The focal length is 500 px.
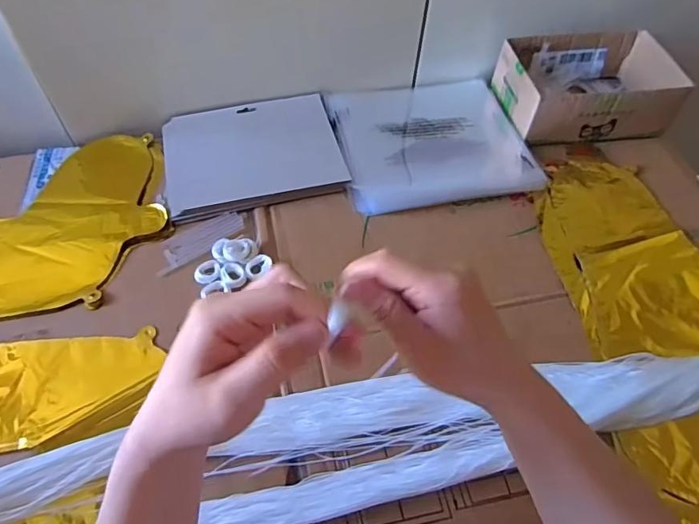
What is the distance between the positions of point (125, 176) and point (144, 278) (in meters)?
0.16

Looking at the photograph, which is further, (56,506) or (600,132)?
(600,132)

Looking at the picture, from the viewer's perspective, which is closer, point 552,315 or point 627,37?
point 552,315

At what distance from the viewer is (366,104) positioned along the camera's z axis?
0.67 metres

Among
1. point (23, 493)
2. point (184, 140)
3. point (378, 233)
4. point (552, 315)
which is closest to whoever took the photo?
point (23, 493)

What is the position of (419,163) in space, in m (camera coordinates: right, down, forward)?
(0.081, -0.118, 0.607)

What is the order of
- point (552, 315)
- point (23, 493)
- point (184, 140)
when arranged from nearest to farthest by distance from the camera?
point (23, 493)
point (552, 315)
point (184, 140)

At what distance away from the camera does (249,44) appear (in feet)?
2.22

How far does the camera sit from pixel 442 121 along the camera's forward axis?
64.6 cm

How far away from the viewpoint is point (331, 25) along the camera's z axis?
2.227 ft

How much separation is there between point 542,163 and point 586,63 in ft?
0.58

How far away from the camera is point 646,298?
0.51 meters

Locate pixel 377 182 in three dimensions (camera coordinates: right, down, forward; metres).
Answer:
(0.031, -0.092, 0.581)

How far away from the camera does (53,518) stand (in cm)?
37.8

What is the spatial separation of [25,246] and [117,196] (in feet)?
0.36

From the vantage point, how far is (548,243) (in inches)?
21.94

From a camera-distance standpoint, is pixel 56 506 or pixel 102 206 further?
pixel 102 206

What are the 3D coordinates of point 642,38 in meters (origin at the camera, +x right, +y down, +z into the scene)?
(0.374, -0.287, 0.674)

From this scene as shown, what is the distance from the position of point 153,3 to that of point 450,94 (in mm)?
401

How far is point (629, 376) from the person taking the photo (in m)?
0.45

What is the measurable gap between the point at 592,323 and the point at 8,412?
541 millimetres

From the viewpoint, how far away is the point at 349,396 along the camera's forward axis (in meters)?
0.43

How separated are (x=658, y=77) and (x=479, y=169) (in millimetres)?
262
